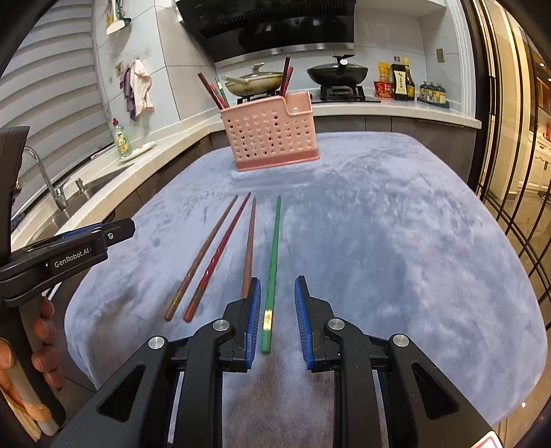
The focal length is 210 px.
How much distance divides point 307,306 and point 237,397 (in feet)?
0.345

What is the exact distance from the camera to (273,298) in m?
0.188

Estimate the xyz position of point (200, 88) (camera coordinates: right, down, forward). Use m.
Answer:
(-0.439, -0.827, 0.977)

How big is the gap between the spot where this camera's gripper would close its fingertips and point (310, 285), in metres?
0.075

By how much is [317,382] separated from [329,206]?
222 mm

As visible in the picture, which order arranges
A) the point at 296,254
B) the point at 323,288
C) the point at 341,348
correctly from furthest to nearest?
the point at 296,254, the point at 323,288, the point at 341,348

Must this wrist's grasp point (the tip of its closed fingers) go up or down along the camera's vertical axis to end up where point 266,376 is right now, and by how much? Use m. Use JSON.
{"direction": "down", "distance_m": 0.073}

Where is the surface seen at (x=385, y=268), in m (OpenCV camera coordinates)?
(0.106, 0.036, 0.188)

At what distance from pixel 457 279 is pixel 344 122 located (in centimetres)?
79.7

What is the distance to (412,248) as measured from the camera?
19.6 centimetres

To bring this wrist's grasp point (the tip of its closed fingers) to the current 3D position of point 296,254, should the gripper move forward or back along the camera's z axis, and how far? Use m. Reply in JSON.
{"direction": "forward", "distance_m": 0.103}

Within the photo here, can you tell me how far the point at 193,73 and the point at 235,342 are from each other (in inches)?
51.23

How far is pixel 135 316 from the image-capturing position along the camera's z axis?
0.197 metres

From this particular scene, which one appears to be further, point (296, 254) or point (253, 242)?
point (253, 242)

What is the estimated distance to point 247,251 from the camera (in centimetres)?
24.6

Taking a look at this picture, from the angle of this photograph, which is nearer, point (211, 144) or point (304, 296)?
point (304, 296)

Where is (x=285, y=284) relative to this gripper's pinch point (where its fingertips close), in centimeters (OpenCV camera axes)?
(0.7, 1.4, 7.4)

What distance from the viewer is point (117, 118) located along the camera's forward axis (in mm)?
823

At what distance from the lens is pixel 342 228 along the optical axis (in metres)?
0.249

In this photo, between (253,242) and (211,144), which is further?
(211,144)

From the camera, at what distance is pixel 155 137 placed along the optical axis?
0.891 meters

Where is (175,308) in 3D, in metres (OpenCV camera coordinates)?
(-0.109, 0.082, 0.200)

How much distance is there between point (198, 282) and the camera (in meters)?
0.227

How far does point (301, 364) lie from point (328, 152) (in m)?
0.433

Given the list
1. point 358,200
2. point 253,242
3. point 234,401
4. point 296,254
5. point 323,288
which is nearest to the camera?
point 234,401

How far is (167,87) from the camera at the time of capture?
727 millimetres

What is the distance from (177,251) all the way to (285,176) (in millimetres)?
230
